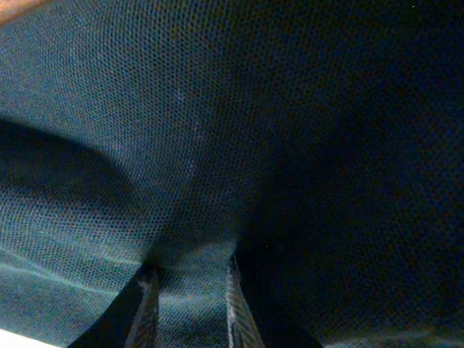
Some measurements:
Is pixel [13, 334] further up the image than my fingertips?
No.
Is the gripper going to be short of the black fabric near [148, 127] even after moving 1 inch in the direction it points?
No
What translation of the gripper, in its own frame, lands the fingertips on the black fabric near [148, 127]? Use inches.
Go 0.5 inches to the left, 1.8 inches up and 0.6 inches forward.
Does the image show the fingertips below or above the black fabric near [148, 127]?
The fingertips appear below the black fabric near [148, 127] in the image.
